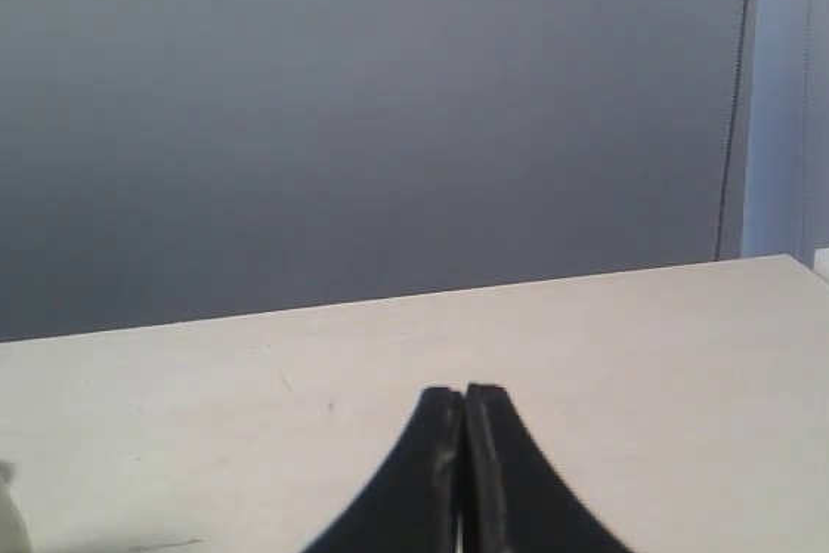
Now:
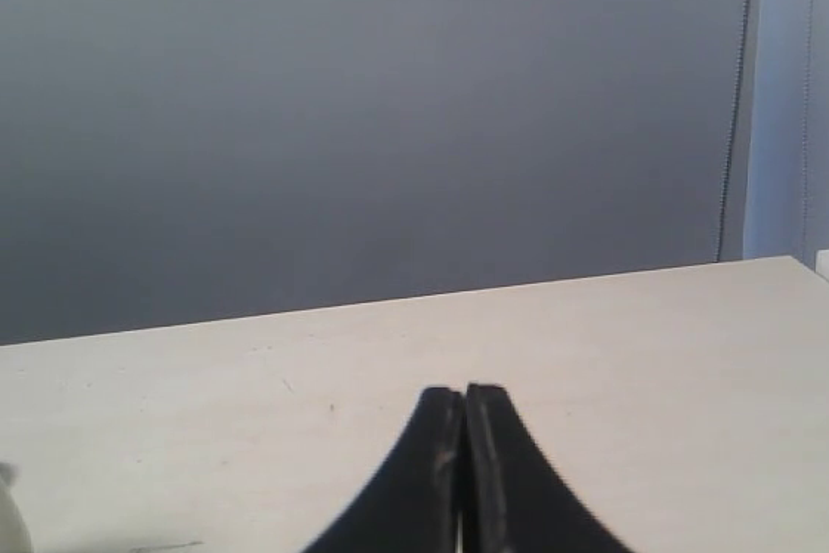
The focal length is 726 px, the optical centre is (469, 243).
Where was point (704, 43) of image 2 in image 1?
[703, 42]
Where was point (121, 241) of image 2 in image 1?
[119, 239]
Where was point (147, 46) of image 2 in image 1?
[145, 43]
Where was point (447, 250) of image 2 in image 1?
[445, 249]
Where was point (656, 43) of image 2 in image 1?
[655, 42]
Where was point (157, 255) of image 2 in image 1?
[155, 252]
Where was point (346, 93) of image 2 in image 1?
[345, 91]
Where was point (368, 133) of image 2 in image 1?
[367, 131]
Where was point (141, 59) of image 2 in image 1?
[139, 57]
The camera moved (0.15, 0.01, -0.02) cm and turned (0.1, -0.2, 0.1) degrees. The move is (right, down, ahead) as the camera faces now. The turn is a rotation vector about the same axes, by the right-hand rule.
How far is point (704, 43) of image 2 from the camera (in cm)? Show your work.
Match in image 1: (703, 42)
Lens distortion: small
With the camera's turn undone = (703, 42) rotated by (-0.1, 0.2, -0.1) degrees = (705, 43)
Shift in x = 705 - 704 = 1 px, too small to triangulate
Depth by eye ~ 94.2 cm
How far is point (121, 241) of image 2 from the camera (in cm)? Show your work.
Match in image 1: (119, 239)
Lens distortion: small
With the camera's turn undone = (119, 239) rotated by (-0.1, 0.2, -0.1) degrees = (122, 241)
Shift in x = 122 - 121 = 1 px, too small to triangulate
Depth by eye ~ 91.0 cm
